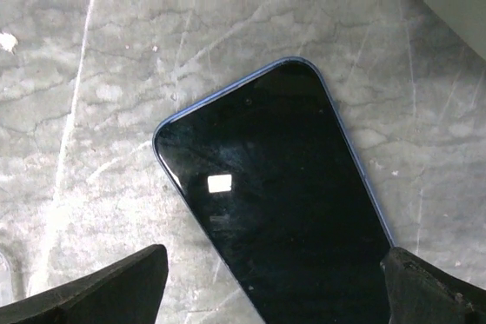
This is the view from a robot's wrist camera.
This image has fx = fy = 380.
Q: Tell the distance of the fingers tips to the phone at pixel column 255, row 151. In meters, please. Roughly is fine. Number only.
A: 0.04
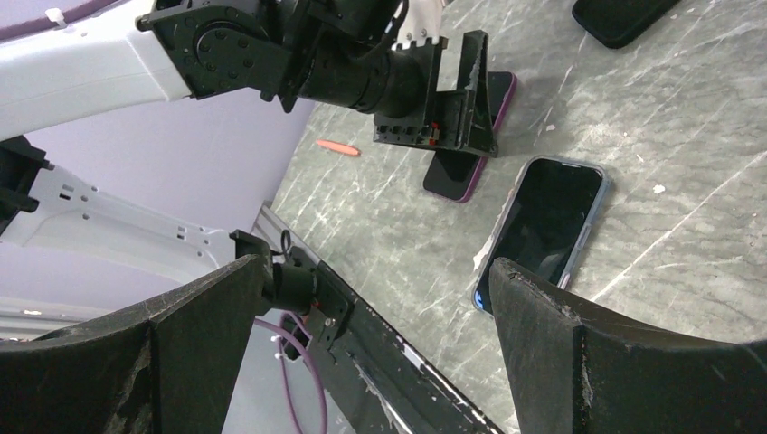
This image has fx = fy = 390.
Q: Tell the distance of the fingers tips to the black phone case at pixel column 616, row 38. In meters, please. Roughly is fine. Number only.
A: 0.32
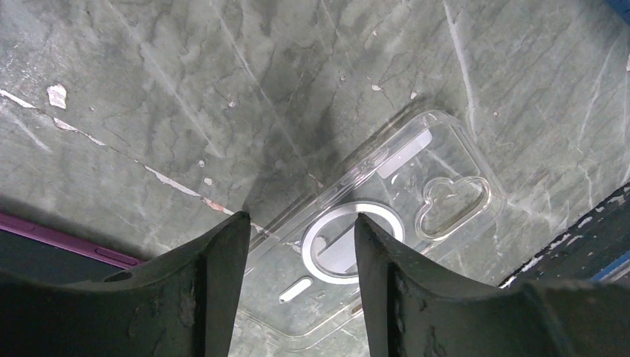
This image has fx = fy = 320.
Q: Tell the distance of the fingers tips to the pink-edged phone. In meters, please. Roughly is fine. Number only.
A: 0.11
